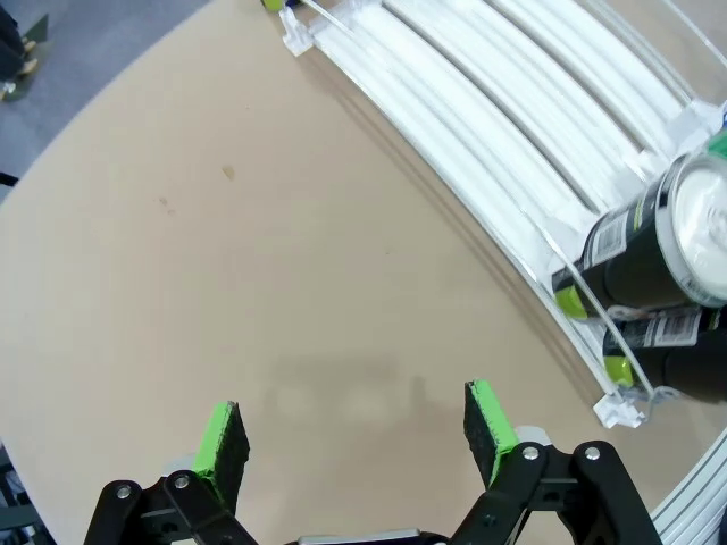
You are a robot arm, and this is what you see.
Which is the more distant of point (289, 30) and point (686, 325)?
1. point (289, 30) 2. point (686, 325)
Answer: 1.
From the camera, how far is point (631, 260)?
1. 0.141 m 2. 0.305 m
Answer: 1.
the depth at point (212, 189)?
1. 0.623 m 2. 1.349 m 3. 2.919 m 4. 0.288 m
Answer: 4.
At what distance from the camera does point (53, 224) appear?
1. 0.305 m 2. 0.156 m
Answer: 1.
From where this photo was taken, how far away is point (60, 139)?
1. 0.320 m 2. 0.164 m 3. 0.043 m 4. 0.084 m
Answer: 1.
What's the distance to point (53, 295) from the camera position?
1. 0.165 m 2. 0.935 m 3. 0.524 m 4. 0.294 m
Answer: 4.
